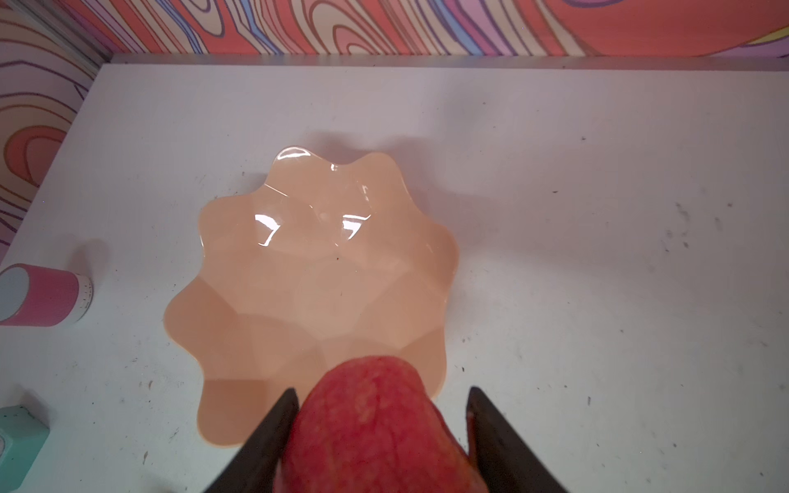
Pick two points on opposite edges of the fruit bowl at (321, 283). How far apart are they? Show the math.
Actual size ≈ 25.5 cm
Edge pixels: (164, 321), (457, 248)
Apparent size = √((457 - 164)² + (321 - 248)²) = 302 px
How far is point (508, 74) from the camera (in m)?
0.33
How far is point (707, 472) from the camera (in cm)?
20.6
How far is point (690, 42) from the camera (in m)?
0.30
